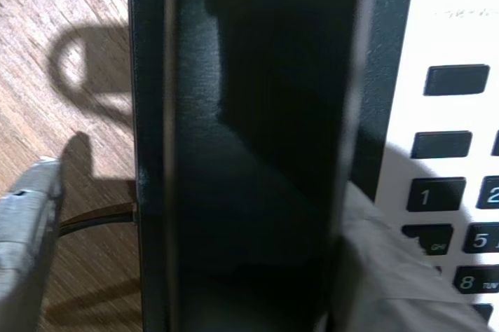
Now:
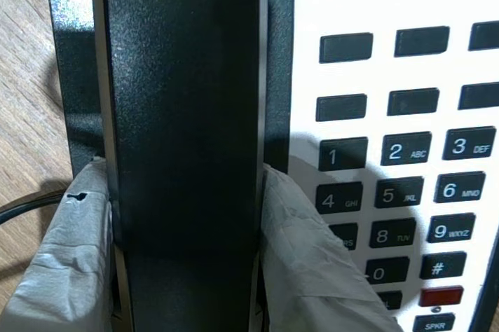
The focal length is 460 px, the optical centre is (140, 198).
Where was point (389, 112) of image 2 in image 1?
[494, 152]
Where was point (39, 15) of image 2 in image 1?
[97, 17]
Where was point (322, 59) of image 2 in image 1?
[427, 91]
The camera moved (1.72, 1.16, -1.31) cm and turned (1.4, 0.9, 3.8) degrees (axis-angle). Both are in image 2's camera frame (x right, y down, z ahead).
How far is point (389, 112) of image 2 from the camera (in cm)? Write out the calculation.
Same point in image 1: (494, 152)
Lens distortion: small
Without the rotation = (494, 152) rotated by (-1.4, -0.9, -3.8) degrees = (478, 141)
Parallax in x = 478 − 389 = 89 px
Pixels from centre = 478 − 140 = 338 px
Depth = (focal length × move right − pixels from centre × move ahead) ÷ parallax = (460 × 1.72 − 338 × (-1.31)) ÷ 89 = (791.2 − (-442.78)) ÷ 89 = 1233.98 ÷ 89 = 13.9 cm
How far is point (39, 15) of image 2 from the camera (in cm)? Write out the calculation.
Same point in image 1: (97, 17)
Lens distortion: small
Without the rotation = (97, 17) rotated by (-1.4, -0.9, -3.8) degrees = (79, 33)
Parallax in x = 79 − 39 = 40 px
Pixels from centre = 79 − 140 = -61 px
Depth = (focal length × move right − pixels from centre × move ahead) ÷ parallax = (460 × 1.72 − (-61) × (-1.31)) ÷ 40 = (791.2 − 79.91) ÷ 40 = 711.29 ÷ 40 = 17.8 cm
